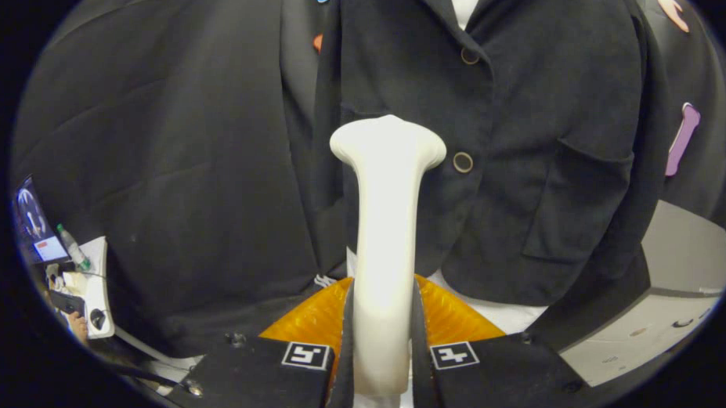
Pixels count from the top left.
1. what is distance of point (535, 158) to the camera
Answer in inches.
7.6
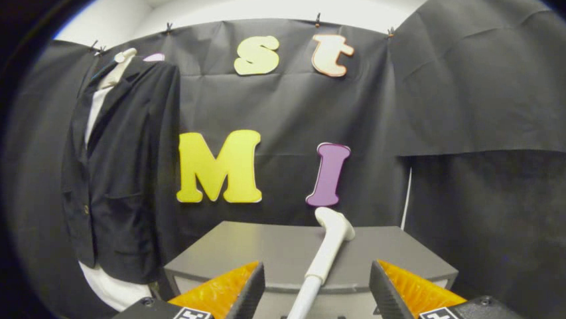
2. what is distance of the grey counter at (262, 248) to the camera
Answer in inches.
15.8
